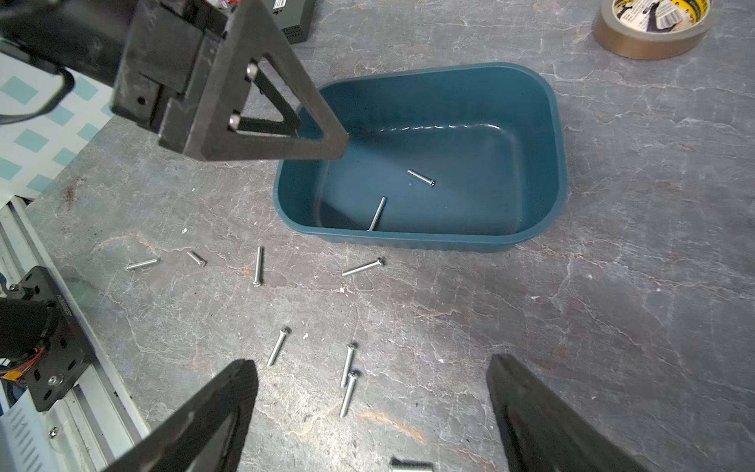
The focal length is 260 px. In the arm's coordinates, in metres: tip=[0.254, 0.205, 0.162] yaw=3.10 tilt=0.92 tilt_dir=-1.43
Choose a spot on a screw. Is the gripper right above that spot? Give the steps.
Screw: at (284, 330)
Going straight down, the gripper lands at: (412, 368)
Error right in the picture ~ -0.126 m
Error up in the picture ~ 0.030 m
Picture right, in the arm's axes = (cos(yaw), sin(yaw)) = (cos(3.10), sin(3.10)) = (-0.999, 0.042)
Picture up, in the arm's axes = (-sin(yaw), cos(yaw)) = (-0.042, -0.999)
Move = error right * picture right + error up * picture up = -0.126 * (-0.999, 0.042) + 0.030 * (-0.042, -0.999) = (0.125, -0.035) m
Goal = tip + move = (0.254, 0.205) + (0.125, -0.035) = (0.379, 0.170) m
Length of the move = sqrt(0.125**2 + (-0.035)**2) = 0.130 m
Lined up (within 0.02 m)? 0.130 >= 0.02, so no
